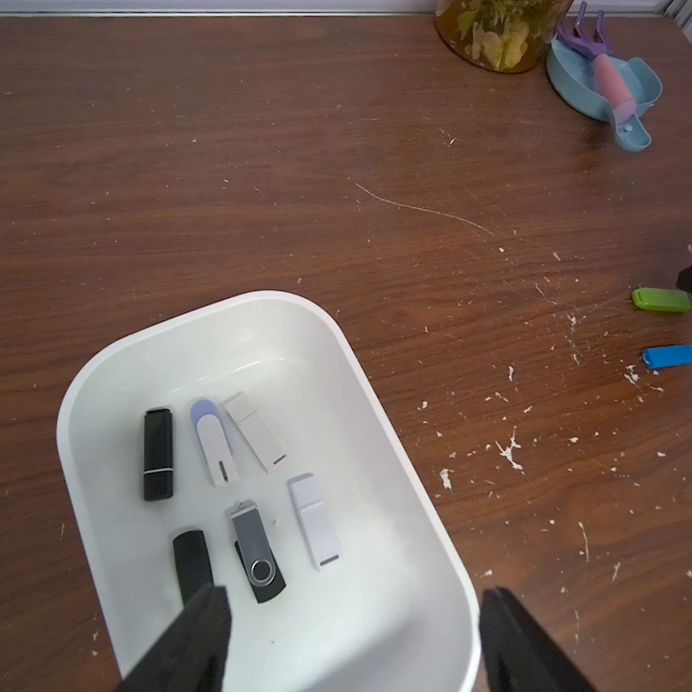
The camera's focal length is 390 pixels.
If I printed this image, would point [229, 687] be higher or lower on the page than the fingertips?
lower
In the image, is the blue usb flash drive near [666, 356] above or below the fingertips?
above
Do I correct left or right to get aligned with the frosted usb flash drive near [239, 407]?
left
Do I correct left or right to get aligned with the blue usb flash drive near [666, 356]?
right
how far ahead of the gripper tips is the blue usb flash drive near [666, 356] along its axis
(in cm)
26.6 centimetres
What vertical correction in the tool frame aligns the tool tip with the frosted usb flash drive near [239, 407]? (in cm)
6.4 centimetres down
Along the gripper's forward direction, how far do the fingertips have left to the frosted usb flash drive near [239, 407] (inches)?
7.0 inches
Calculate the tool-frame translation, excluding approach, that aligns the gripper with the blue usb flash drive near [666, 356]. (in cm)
29.1 centimetres right; 6.8 centimetres down
